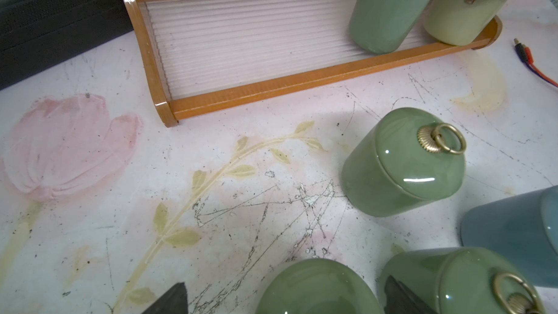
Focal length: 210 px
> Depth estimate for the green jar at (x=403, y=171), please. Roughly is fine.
148 millimetres
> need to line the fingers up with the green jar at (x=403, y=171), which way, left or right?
right
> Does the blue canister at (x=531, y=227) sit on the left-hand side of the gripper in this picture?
no
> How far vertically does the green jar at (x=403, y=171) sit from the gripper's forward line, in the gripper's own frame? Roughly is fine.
up by 26 millimetres
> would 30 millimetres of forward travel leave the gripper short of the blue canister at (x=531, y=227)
yes
